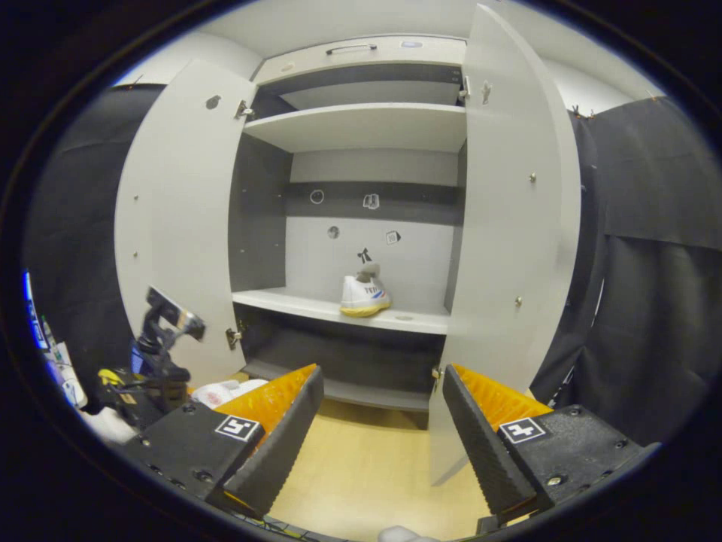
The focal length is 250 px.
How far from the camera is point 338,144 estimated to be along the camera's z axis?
57.4cm

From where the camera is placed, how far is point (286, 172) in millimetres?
653

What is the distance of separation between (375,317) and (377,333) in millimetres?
290

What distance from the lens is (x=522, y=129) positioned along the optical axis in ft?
0.415

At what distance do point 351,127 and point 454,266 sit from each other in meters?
0.435

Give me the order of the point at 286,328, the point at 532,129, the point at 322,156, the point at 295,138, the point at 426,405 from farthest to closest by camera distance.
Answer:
1. the point at 286,328
2. the point at 322,156
3. the point at 295,138
4. the point at 426,405
5. the point at 532,129

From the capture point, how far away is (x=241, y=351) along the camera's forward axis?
19.90 inches

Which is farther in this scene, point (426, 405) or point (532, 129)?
point (426, 405)

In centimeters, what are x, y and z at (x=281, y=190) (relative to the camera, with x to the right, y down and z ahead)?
(-23.8, -26.8, 64.8)

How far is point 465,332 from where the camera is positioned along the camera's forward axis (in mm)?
280

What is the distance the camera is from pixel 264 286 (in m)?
0.628

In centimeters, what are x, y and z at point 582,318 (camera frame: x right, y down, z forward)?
(98.2, 23.8, 70.6)

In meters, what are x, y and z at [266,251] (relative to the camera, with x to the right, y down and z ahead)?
(-0.260, -0.063, 0.624)

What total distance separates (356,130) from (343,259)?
0.398m

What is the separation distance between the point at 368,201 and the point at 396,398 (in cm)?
56.3

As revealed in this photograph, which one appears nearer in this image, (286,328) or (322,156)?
(322,156)

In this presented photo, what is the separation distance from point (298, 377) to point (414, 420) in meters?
0.525

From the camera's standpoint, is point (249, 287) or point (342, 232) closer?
point (249, 287)

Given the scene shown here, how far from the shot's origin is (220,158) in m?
0.377

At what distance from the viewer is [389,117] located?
0.380 meters

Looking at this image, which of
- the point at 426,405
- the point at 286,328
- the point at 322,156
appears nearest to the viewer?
the point at 426,405

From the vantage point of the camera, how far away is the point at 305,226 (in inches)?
27.46

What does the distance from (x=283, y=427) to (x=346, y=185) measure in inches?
26.18
